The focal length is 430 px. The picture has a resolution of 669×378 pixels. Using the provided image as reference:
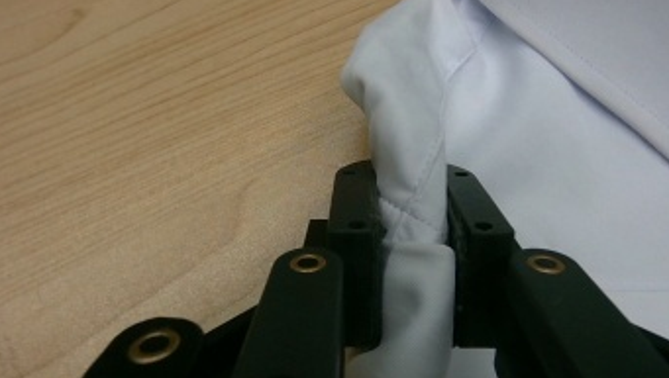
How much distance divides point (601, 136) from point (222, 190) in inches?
3.93

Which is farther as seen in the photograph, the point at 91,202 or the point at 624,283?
the point at 91,202

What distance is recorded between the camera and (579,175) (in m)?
0.10

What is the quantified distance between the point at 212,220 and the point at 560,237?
85 mm

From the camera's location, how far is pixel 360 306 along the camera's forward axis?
77 mm

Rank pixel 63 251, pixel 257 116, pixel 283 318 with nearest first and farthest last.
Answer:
pixel 283 318, pixel 63 251, pixel 257 116

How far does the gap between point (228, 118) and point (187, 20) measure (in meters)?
0.05

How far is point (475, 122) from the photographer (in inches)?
4.30

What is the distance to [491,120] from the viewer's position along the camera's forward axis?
10.8 cm

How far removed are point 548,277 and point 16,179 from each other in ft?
0.44

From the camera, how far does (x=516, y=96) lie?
112mm

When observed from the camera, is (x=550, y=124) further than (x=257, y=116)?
No

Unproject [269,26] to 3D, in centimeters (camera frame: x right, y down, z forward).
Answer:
(-2.2, -5.7, 15.2)

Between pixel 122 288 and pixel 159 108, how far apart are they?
56 mm

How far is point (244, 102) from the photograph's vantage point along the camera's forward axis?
0.442ft

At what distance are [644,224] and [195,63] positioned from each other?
5.36 inches

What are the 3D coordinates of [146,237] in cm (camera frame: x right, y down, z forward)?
(-4.8, 1.3, 11.2)

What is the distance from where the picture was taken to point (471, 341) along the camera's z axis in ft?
0.25

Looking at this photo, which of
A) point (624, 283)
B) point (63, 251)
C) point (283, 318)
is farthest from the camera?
point (63, 251)

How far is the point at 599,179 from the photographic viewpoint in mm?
96

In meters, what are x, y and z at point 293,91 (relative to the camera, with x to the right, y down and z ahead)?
(-0.013, -0.031, 0.137)

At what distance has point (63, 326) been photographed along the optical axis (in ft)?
0.33

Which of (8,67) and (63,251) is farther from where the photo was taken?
(8,67)
